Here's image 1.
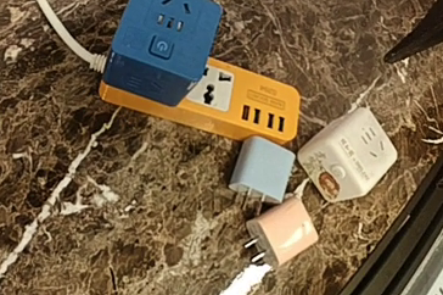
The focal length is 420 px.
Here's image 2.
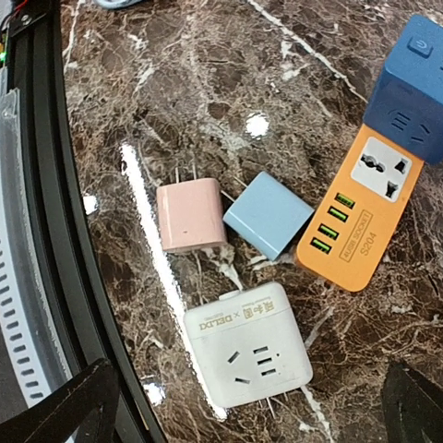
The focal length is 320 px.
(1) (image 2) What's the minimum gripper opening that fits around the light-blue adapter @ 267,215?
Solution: 4.2 centimeters
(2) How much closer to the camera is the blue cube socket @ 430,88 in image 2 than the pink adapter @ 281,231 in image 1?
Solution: 18.4 centimeters
